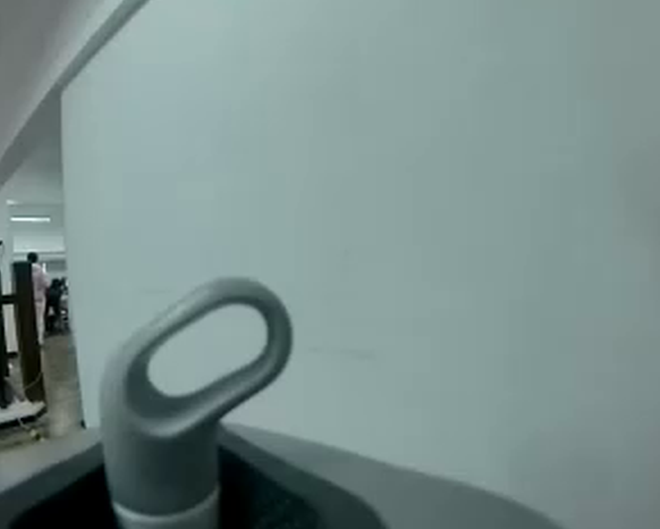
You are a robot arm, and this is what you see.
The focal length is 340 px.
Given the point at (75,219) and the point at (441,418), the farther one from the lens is the point at (75,219).
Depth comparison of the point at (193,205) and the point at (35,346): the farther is the point at (35,346).
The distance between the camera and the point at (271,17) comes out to 70.1 cm.
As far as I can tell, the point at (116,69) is 96.4 cm from the camera.
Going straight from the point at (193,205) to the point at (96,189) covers 56.7 cm.
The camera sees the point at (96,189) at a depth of 106.1 cm.
